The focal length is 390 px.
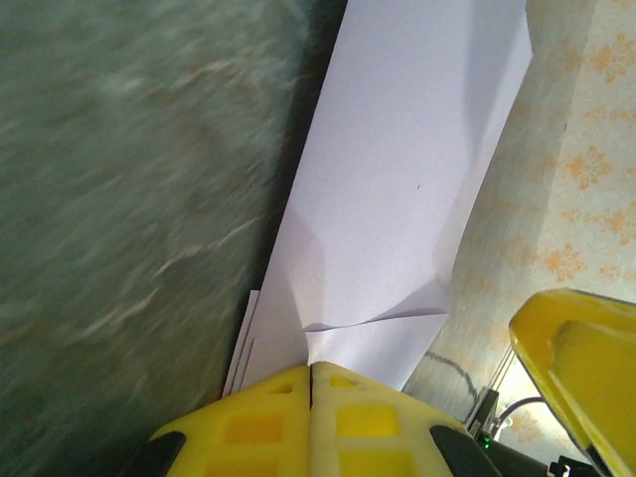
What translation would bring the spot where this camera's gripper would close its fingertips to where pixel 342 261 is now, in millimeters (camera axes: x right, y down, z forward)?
(6, -29, 4)

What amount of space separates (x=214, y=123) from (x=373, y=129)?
0.151ft

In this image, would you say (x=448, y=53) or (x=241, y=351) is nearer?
(x=241, y=351)

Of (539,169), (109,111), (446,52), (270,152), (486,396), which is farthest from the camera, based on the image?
(486,396)

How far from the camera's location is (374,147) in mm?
97

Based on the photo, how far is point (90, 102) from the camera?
0.05m

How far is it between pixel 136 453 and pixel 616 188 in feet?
2.16

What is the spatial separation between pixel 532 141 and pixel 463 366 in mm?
185

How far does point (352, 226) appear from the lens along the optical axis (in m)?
0.10

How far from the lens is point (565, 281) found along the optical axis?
0.58 meters

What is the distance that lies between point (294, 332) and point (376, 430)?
2.7cm

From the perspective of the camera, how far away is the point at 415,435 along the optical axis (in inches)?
2.38

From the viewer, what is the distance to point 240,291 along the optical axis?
0.07 metres

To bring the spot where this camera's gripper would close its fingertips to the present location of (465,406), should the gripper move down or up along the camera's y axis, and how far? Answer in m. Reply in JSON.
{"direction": "down", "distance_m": 0.107}

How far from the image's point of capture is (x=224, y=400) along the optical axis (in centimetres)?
7.4

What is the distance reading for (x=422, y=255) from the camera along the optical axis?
0.14 m

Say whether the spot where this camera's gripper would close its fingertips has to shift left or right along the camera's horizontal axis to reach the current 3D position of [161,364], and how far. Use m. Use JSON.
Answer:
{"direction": "left", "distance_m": 0.026}

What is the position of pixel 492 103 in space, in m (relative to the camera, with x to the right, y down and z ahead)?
(0.073, -0.055, 0.159)

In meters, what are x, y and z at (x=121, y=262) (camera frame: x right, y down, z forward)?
(-0.027, 0.003, 0.054)

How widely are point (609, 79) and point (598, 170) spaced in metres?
0.12

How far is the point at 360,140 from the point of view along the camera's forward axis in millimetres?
92

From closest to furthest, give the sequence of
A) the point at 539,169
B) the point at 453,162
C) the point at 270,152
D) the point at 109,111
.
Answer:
the point at 109,111 → the point at 270,152 → the point at 453,162 → the point at 539,169

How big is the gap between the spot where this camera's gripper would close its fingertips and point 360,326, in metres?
0.03

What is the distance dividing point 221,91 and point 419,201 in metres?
0.08

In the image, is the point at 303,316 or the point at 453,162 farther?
the point at 453,162

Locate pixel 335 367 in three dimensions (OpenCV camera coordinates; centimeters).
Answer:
(0.5, 2.9, 8.8)
